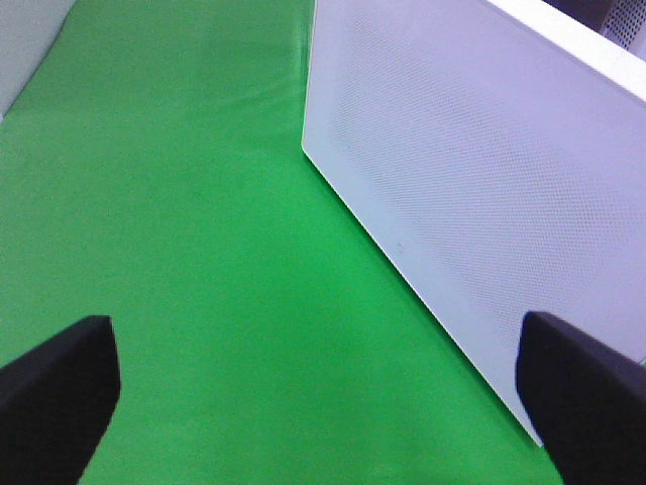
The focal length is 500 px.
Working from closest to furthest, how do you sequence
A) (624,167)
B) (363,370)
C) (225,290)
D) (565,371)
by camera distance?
1. (565,371)
2. (624,167)
3. (363,370)
4. (225,290)

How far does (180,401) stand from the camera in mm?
385

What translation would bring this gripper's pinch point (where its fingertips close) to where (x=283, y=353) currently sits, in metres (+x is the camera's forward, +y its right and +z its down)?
(0.297, -0.032, 0.079)

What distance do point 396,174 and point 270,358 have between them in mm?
187

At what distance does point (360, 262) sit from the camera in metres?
0.49

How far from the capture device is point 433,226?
402 millimetres

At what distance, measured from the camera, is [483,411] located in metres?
0.40

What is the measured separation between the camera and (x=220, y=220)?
1.654 ft

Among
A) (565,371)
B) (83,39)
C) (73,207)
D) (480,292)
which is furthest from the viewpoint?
(83,39)

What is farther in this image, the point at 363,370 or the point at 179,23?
the point at 179,23

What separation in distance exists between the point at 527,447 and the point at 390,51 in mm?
319

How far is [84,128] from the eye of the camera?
0.57m

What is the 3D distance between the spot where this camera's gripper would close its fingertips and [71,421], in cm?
5.4

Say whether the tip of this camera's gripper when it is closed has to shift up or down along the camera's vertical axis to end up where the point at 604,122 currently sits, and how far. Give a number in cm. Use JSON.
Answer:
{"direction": "up", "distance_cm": 8.0}

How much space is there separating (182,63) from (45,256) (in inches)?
13.09

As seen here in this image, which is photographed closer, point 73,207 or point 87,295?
point 87,295

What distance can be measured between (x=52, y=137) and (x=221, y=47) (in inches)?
10.37

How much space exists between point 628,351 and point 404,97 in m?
0.22

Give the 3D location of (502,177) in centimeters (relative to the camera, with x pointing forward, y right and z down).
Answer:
(32.1, 11.6, -2.8)

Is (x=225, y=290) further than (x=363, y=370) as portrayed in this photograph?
Yes

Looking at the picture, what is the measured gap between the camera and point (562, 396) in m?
0.10

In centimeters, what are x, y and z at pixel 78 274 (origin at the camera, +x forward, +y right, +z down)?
(45.0, -21.8, 4.8)

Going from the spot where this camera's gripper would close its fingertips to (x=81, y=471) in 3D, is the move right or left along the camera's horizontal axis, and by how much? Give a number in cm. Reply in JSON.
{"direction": "left", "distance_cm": 4.9}

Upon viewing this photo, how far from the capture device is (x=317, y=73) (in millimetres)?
480

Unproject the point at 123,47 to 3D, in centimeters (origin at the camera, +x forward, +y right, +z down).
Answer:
(68.6, -27.0, -23.6)

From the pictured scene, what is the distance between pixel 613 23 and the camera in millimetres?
563

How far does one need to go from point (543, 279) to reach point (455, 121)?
0.12m
